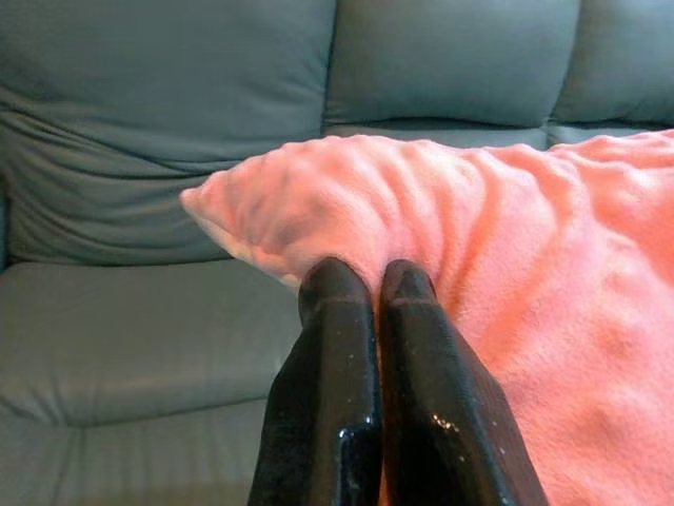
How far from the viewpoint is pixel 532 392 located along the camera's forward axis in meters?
0.091

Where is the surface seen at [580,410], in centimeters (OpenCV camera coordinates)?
(5.0, 3.3, 8.8)

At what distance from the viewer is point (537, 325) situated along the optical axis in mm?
102

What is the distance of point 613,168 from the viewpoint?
152 millimetres

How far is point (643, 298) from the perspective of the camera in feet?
0.358

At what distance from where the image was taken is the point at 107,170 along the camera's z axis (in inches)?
25.12

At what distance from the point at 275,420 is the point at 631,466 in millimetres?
70

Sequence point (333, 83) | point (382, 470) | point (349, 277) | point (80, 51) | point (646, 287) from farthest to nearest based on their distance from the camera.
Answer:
point (333, 83), point (80, 51), point (646, 287), point (349, 277), point (382, 470)

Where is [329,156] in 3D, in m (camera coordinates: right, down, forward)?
(-0.004, -0.030, 0.137)

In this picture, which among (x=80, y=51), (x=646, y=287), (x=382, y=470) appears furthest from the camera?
(x=80, y=51)

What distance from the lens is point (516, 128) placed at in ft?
3.105

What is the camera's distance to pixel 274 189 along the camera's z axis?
13.5 centimetres

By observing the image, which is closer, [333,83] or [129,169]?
[129,169]

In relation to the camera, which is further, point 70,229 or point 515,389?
point 70,229

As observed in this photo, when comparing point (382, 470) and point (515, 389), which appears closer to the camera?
point (382, 470)

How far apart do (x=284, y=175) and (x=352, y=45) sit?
2.345 feet

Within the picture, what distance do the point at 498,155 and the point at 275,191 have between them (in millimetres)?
83

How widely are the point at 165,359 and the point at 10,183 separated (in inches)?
14.72

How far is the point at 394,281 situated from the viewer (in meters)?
0.088

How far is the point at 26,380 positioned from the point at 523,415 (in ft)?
1.943

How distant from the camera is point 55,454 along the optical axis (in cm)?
43.9

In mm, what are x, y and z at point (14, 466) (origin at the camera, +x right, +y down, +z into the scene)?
(-321, 210, 416)

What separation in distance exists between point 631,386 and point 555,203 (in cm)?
6.3
